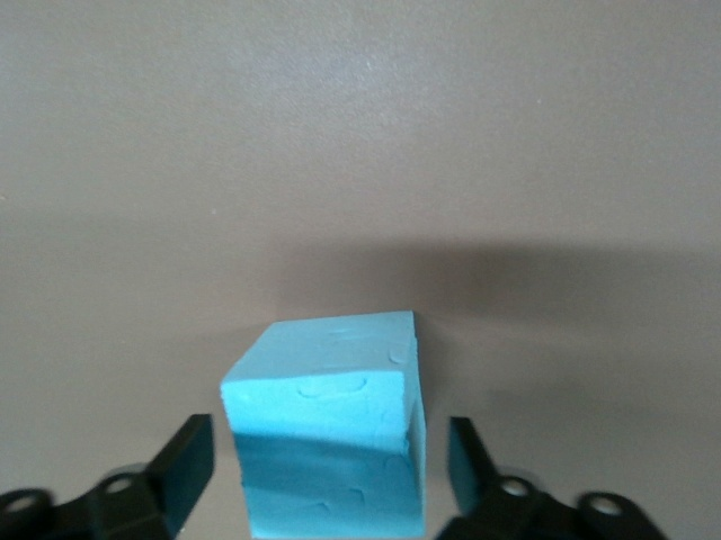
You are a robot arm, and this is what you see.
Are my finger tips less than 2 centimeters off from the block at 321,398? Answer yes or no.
no
